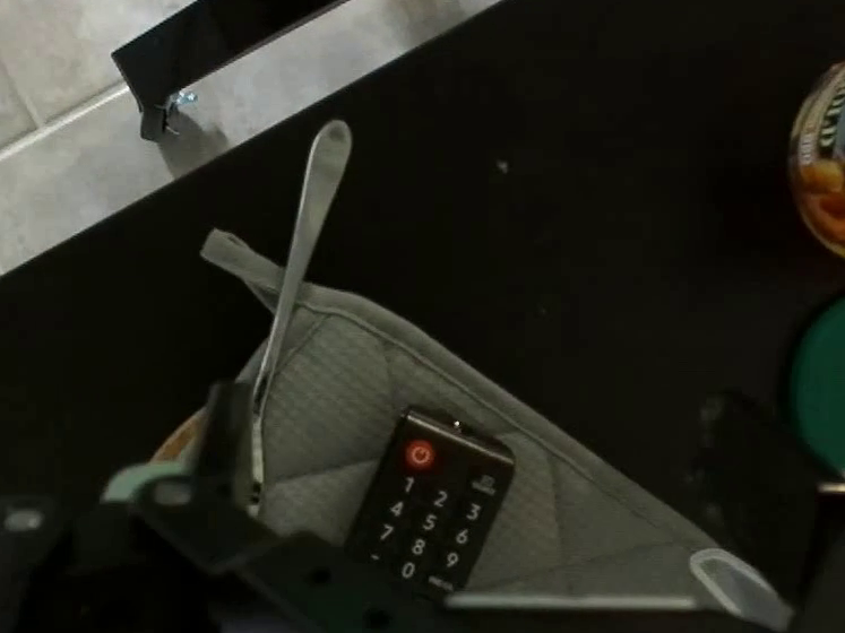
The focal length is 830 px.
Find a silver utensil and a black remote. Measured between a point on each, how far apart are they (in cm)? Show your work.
Silver utensil: at (330, 149), depth ≈ 29.6 cm
Black remote: at (446, 469), depth ≈ 27.0 cm
Offset across the image ≈ 11.6 cm
Depth offset = 29.6 - 27.0 = 2.6 cm
Straight-line distance = √(offset across the image² + depth offset²) = √(11.6² + 2.6²) = 11.9 cm
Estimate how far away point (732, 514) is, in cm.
14.7
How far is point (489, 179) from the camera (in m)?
0.306
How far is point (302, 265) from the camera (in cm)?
29.0
